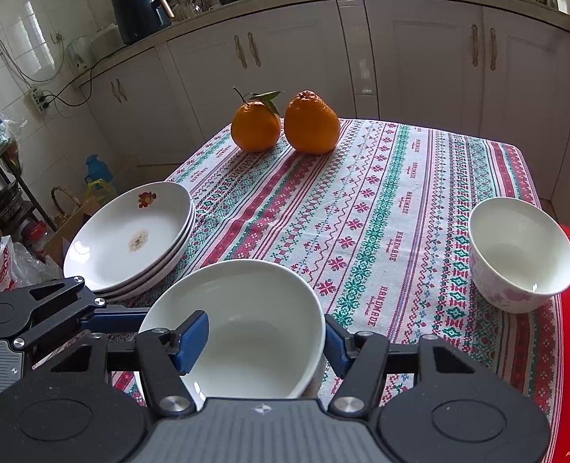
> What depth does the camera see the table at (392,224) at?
It's roughly 11.8 inches from the lens.
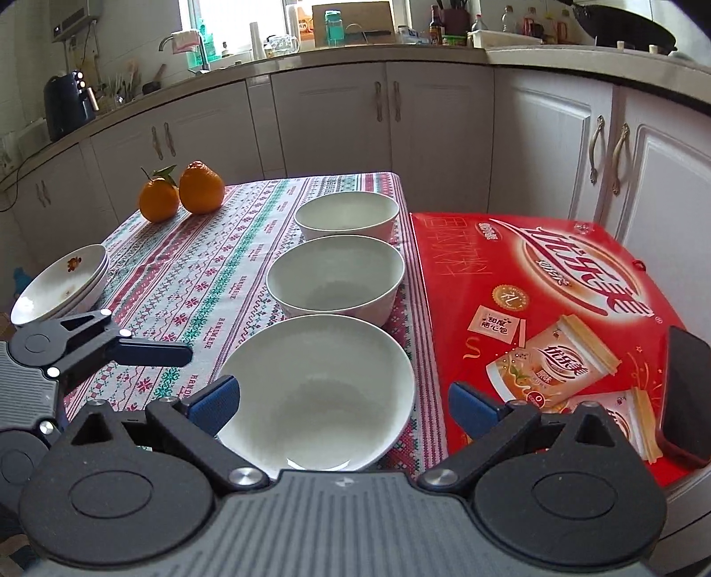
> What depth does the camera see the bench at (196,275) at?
It's roughly 14.7 inches from the lens.
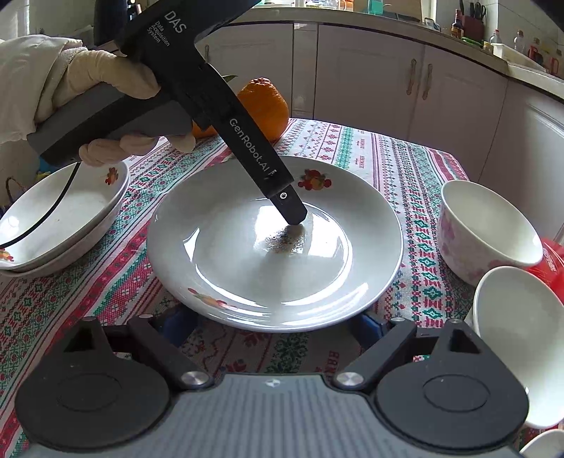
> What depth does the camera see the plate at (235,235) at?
It's roughly 7.2 inches from the lens.
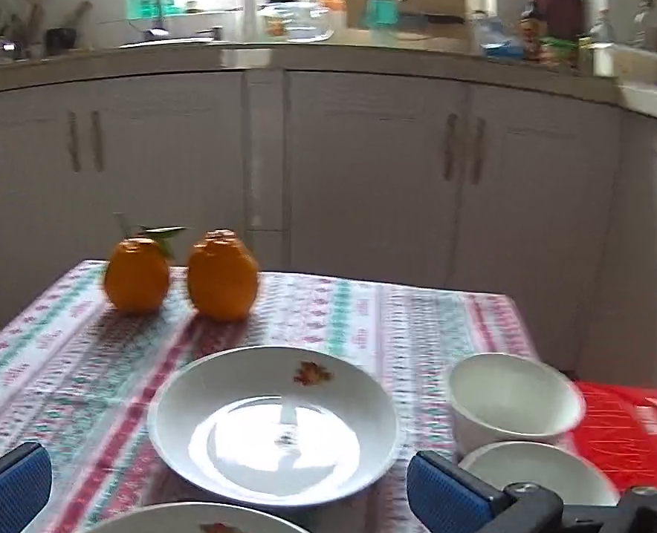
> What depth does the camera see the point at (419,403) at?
It's roughly 18.3 inches from the lens.
